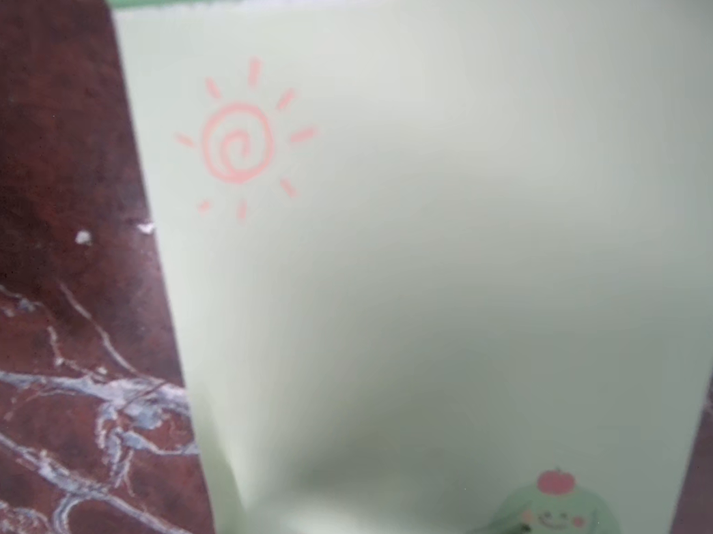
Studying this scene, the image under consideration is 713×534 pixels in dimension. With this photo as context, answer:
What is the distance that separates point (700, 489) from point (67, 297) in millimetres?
145

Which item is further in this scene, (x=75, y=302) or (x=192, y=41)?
(x=75, y=302)

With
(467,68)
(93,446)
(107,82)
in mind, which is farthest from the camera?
(93,446)

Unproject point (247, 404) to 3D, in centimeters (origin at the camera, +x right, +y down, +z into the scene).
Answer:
(-2.1, 2.5, 8.8)

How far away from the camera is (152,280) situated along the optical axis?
0.329 ft

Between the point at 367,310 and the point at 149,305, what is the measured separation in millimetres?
53

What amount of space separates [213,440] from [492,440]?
0.188 feet

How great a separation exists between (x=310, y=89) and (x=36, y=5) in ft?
0.190

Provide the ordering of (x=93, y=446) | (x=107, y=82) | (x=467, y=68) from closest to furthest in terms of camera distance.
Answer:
(x=467, y=68)
(x=107, y=82)
(x=93, y=446)

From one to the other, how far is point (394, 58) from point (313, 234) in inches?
1.05

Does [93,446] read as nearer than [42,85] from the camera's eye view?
No

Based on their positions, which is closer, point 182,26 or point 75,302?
point 182,26

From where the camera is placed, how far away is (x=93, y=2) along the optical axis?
85mm

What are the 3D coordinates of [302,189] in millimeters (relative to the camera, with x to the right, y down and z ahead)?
(-8, -11, 73)

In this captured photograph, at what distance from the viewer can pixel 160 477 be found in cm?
11.7

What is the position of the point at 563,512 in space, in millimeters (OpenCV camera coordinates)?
(40, 45, 85)

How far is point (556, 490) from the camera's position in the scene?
0.084 meters

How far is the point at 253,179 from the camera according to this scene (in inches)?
2.89

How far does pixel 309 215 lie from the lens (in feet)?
0.242

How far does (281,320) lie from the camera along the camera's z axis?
0.080 meters

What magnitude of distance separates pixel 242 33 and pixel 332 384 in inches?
2.13

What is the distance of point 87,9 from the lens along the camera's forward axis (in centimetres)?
8.6

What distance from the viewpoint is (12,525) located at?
132mm
